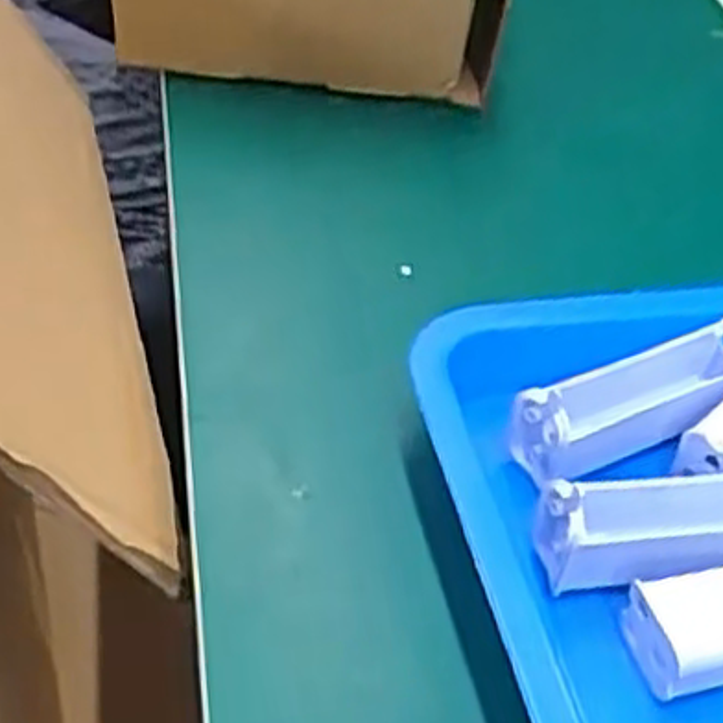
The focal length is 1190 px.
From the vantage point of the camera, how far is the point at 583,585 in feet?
1.300

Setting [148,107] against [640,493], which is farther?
[148,107]

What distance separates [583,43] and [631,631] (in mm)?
370

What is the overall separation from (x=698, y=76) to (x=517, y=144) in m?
0.209

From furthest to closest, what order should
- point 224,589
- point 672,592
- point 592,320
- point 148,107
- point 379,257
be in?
point 148,107 → point 379,257 → point 592,320 → point 224,589 → point 672,592

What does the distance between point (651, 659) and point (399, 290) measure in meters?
0.209

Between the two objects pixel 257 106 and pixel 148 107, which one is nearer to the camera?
pixel 257 106

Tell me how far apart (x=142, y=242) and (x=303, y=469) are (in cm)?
72.7

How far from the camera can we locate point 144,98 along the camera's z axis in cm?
103.8

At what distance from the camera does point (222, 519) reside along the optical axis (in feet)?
1.427

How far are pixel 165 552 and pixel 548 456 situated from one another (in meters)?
0.142

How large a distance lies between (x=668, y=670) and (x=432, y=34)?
39.7 cm

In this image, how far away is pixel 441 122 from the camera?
2.076 ft

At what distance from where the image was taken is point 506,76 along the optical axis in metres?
0.616

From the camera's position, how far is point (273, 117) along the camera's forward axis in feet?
2.034

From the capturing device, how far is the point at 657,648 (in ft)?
1.224

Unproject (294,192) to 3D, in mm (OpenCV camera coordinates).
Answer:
(-33, -82, 577)

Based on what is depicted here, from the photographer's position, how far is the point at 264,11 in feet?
2.061

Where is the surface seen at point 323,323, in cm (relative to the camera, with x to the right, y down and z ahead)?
(-1.6, -1.6, 50.4)

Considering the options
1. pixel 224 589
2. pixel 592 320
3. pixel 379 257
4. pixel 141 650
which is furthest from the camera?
pixel 141 650

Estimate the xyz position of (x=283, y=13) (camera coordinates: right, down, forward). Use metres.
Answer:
(-0.041, -0.183, 0.628)

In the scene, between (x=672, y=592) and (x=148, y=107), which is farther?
(x=148, y=107)

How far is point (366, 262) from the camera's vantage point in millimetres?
535
